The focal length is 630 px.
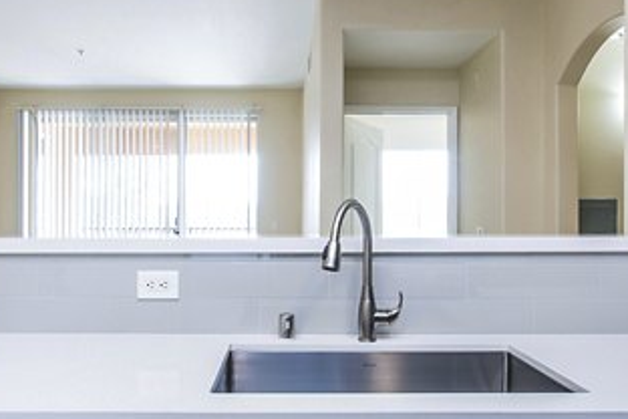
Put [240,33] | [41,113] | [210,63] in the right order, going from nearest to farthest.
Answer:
1. [240,33]
2. [210,63]
3. [41,113]

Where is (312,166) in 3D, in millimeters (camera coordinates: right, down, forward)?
(2, -311, 4523)

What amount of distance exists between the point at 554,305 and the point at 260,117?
5657 millimetres

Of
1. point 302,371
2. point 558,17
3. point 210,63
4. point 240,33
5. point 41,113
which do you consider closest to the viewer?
point 302,371

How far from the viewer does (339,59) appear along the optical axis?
377cm

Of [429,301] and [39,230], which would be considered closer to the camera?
[429,301]

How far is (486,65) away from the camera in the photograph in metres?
4.20

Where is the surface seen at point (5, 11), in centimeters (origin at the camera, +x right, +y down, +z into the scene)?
(-204, -131, 430)

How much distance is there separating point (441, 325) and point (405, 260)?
19 centimetres

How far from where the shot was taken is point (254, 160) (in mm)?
6960

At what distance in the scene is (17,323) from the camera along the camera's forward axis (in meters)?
1.62

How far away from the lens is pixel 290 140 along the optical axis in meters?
6.94

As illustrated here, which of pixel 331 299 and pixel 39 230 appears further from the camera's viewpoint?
pixel 39 230

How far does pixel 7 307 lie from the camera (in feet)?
5.31

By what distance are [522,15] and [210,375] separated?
10.9 ft

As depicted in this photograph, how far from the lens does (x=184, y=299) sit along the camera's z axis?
160 centimetres

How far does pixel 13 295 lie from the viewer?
5.31ft

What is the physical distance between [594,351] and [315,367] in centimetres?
65

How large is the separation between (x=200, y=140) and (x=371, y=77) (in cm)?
255

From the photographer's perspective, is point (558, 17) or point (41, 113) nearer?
point (558, 17)

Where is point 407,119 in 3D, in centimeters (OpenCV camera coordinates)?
(93, -88, 610)

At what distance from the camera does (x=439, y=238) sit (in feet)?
5.15

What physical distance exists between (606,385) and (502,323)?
0.47 m
